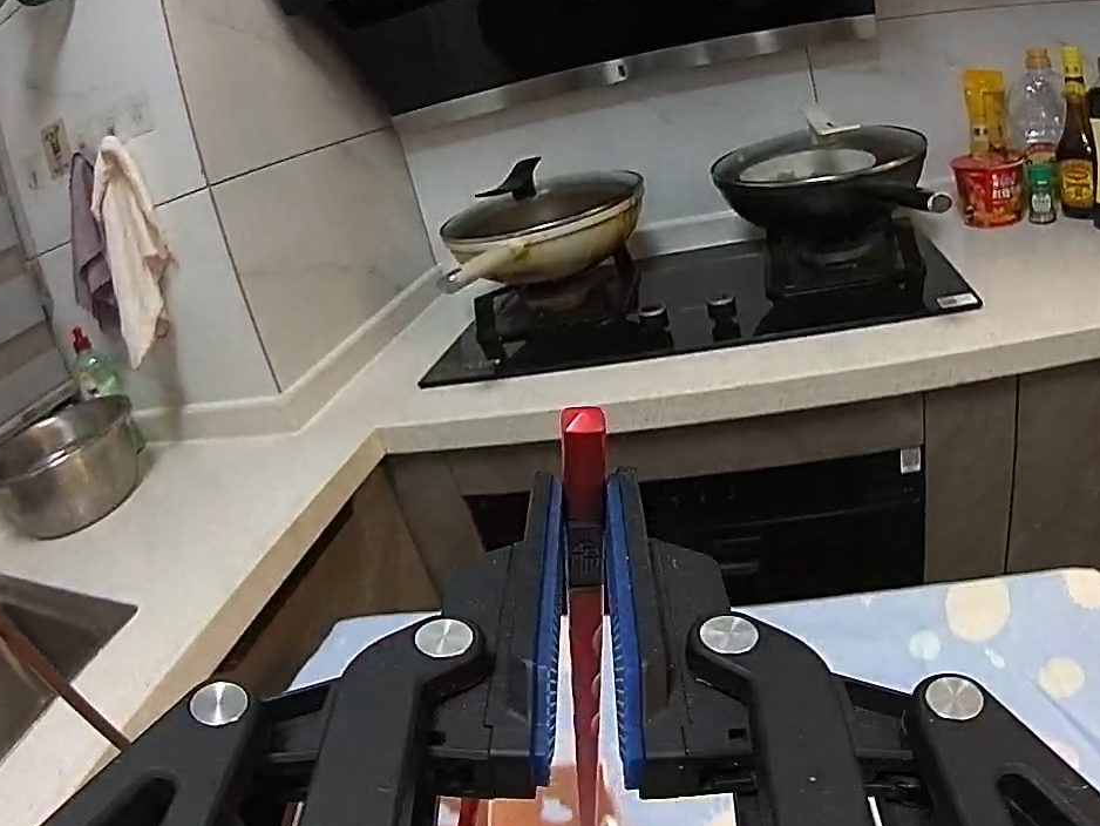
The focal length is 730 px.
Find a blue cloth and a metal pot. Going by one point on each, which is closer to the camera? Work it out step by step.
Blue cloth: at (1053, 647), depth ≈ 40.1 cm
Metal pot: at (525, 234), depth ≈ 99.3 cm
Compare the depths: 40.1 < 99.3
Answer: blue cloth
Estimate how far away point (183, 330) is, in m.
0.935
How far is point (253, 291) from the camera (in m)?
0.915
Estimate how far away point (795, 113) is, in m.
1.220
